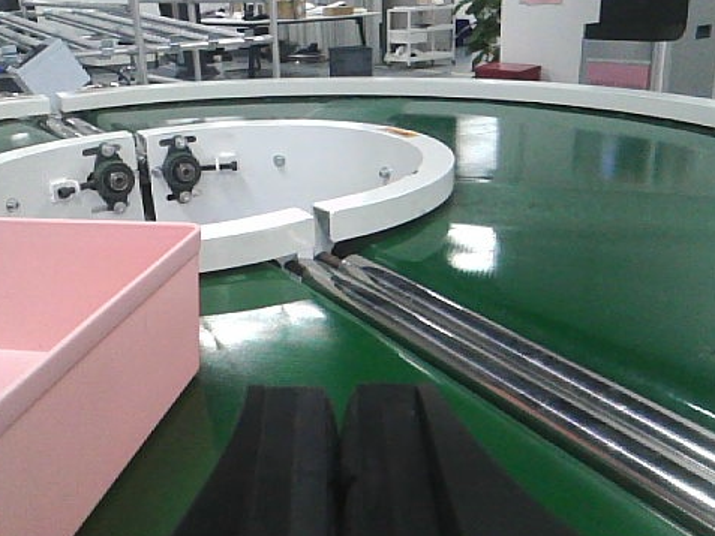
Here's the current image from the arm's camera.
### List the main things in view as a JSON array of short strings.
["pink bin", "dark gripper fingers", "shiny green surface", "curved white barriers", "metal rails", "black clamp-like fittings", "white shelf cart", "potted plant", "metal racks"]

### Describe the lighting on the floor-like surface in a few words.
Bright, with glossy white reflections.

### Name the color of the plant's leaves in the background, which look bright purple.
They're green, not purple.

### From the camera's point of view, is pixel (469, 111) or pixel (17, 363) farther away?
pixel (469, 111)

